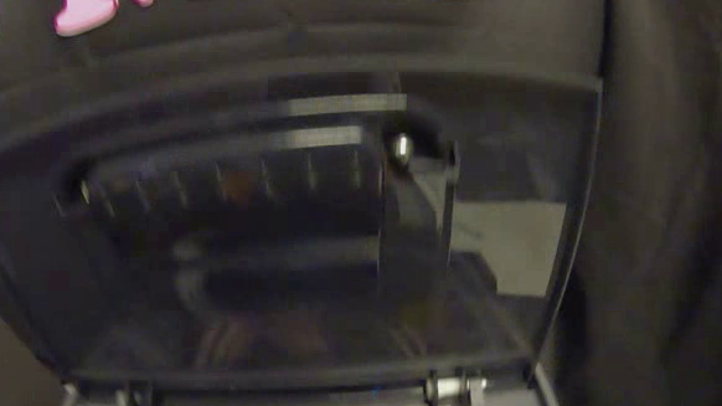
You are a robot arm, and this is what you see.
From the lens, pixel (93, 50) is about 530 mm away.
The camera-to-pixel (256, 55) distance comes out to 602 mm.
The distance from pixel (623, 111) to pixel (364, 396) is 697 mm.
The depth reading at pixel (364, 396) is 234 mm.
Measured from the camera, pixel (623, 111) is 609 mm away.
